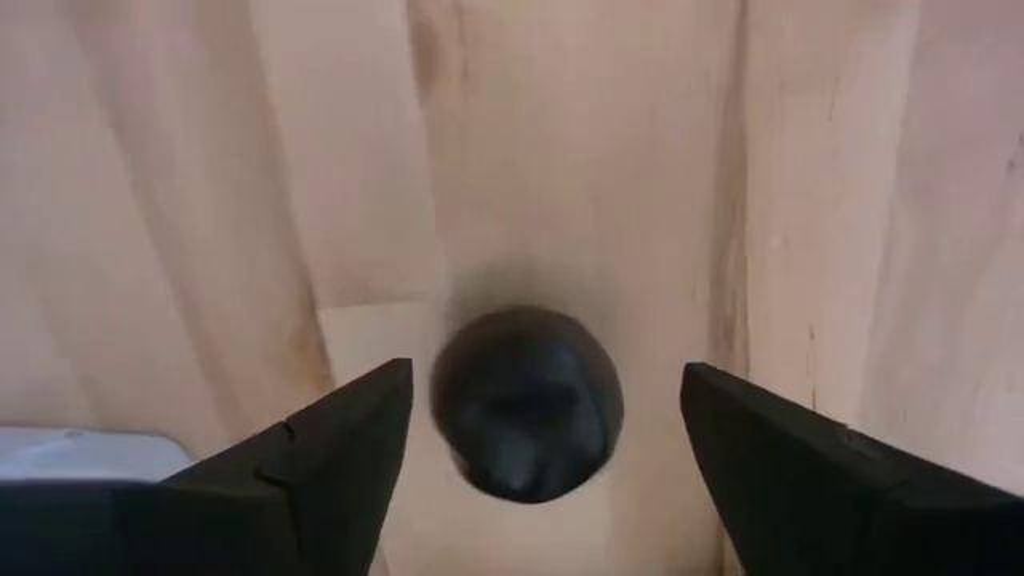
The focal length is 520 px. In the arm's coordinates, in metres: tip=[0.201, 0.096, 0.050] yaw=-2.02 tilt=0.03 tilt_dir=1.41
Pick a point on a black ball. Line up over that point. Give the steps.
Black ball: pixel (525, 402)
Going straight down, the gripper lands at: (547, 280)
Gap right in the image ≈ -0.007 m
Gap up in the image ≈ -0.020 m
Image right, in the arm's axes = (cos(yaw), sin(yaw)) = (cos(-2.02), sin(-2.02)) = (-0.434, -0.901)
Image up, in the arm's axes = (-sin(yaw), cos(yaw)) = (0.901, -0.434)
Move = gap right * image right + gap up * image up = -0.007 * (-0.434, -0.901) + (-0.020) * (0.901, -0.434) = (-0.015, 0.015) m
Goal = tip + move = (0.201, 0.096) + (-0.015, 0.015) = (0.186, 0.111) m
Length of the move = sqrt((-0.015)^2 + 0.015^2) = 0.021 m
Already lined up (within 0.02 m)? 0.021 >= 0.02, so no
